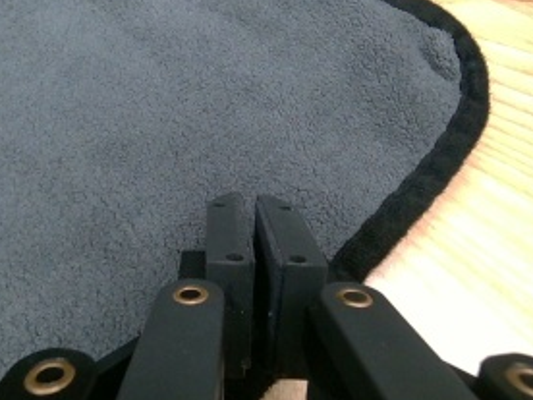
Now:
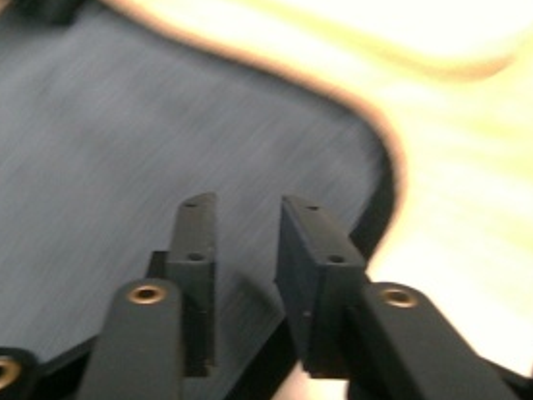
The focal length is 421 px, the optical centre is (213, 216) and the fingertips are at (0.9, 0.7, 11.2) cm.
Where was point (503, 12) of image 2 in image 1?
out of view
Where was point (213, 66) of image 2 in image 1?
out of view
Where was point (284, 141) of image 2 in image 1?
[364, 48]
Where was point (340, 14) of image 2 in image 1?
out of view
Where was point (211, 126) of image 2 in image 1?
[282, 31]
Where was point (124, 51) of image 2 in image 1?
out of view
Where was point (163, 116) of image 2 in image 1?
[228, 20]
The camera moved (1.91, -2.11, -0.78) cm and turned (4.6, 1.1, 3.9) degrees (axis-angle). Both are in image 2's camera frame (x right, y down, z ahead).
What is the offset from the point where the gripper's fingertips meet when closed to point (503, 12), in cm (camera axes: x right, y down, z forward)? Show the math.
In image 1: out of view, so can't triangulate
Depth by eye ≈ 19.4 cm
Right of the camera ≈ 13.5 cm
Down from the camera ≈ -9.5 cm
Offset = (right, down, depth) - fingertips = (13.5, -9.5, 19.4) - (0.9, 0.7, 11.2) = (12.6, -10.2, 8.2) cm
Between the fingers? no
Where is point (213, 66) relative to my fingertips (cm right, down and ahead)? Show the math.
In image 1: out of view, so can't triangulate
Depth by eye ≈ 19.4 cm
Right of the camera = (x - centre x) × depth / focal length = (213 - 213) × 19.4 / 421 = 0.0 cm
Down from the camera = (y - centre y) × depth / focal length = (66 - 216) × 19.4 / 421 = -6.9 cm
Offset = (right, down, depth) - fingertips = (0.0, -6.9, 19.4) - (0.9, 0.7, 11.2) = (-0.9, -7.6, 8.2) cm
Between the fingers? no
